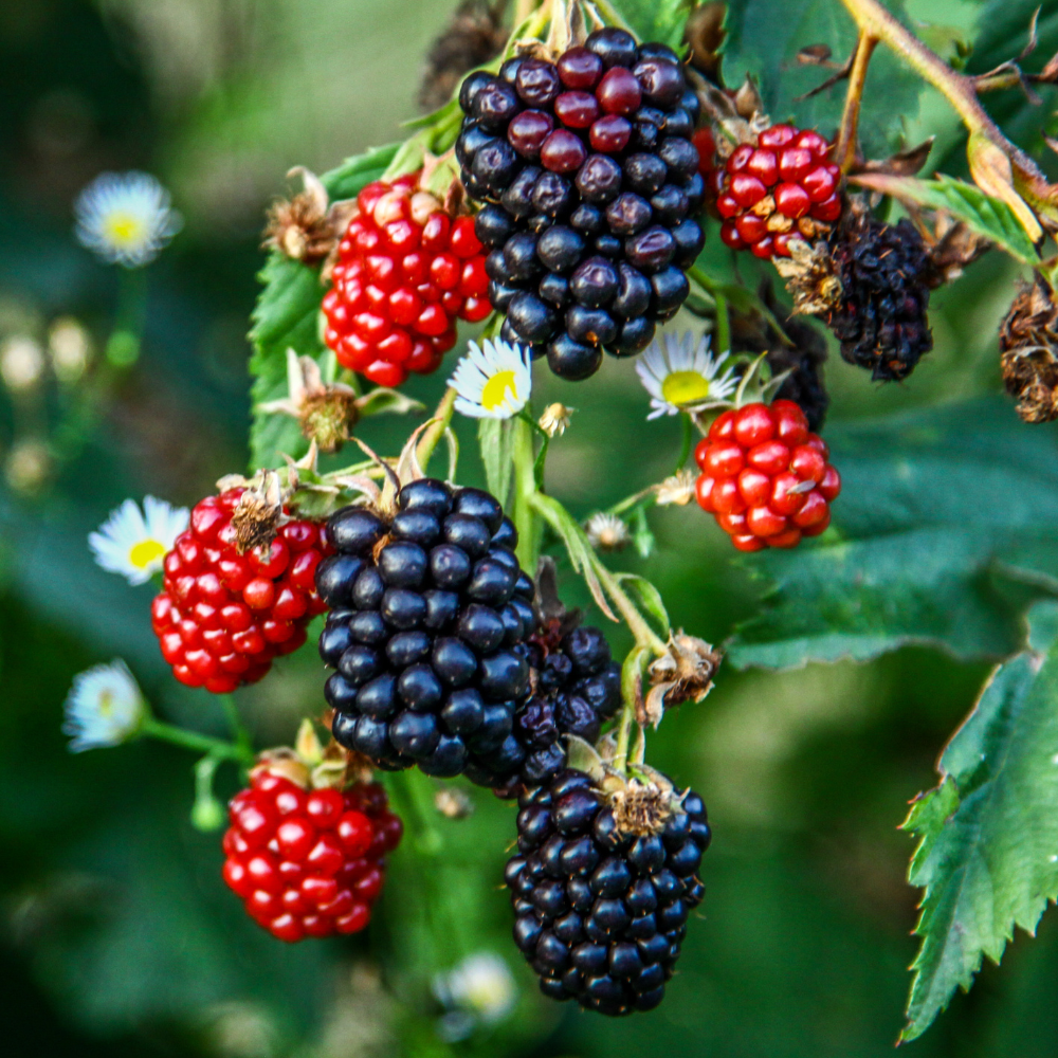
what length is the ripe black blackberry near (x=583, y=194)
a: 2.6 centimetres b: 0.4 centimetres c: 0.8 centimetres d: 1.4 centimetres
a
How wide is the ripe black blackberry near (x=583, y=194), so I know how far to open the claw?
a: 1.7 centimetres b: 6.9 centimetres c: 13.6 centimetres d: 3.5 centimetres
a
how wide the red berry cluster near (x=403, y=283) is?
1.3 centimetres
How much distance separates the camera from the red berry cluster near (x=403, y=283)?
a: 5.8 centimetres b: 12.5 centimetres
b
